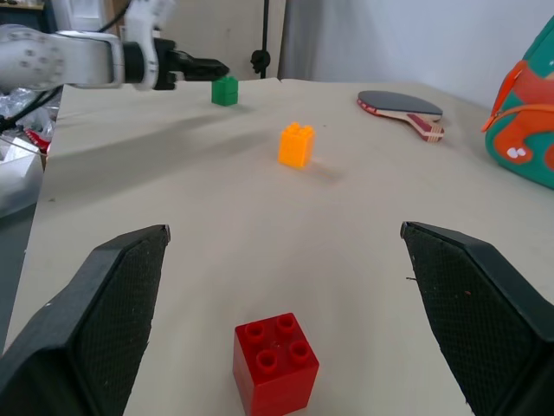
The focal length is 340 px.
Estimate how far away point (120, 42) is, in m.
0.375
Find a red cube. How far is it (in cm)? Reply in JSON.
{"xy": [275, 364], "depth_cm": 14.4}
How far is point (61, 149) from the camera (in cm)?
37.2
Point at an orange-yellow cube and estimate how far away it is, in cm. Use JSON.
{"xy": [297, 139], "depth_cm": 37.8}
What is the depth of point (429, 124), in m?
0.510
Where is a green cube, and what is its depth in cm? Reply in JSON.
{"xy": [226, 87], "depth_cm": 53.8}
